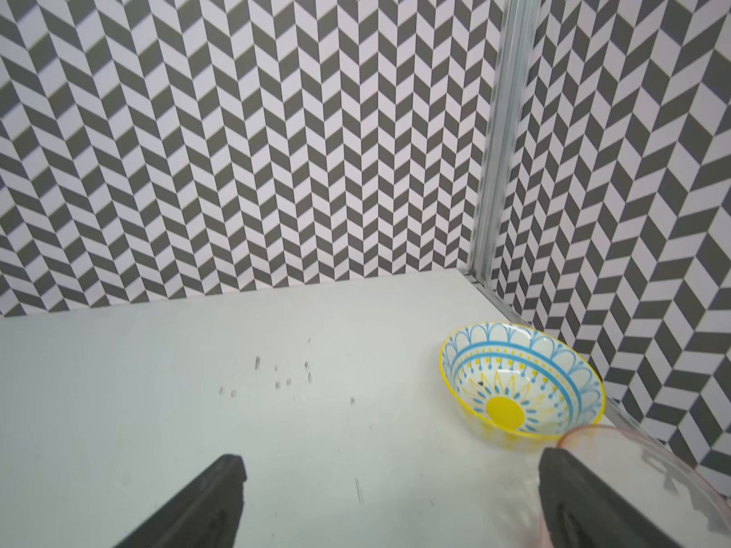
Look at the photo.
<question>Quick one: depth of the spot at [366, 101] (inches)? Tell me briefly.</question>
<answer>The camera depth at the spot at [366, 101] is 16.8 inches.</answer>
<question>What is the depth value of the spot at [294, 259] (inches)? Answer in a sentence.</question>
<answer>Relative to the camera, the spot at [294, 259] sits at a depth of 19.3 inches.</answer>
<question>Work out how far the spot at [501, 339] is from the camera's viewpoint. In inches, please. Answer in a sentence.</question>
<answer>The spot at [501, 339] has a depth from the camera of 11.3 inches.</answer>
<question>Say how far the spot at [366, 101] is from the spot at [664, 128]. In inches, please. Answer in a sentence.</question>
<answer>Between the spot at [366, 101] and the spot at [664, 128], the distance is 12.7 inches.</answer>
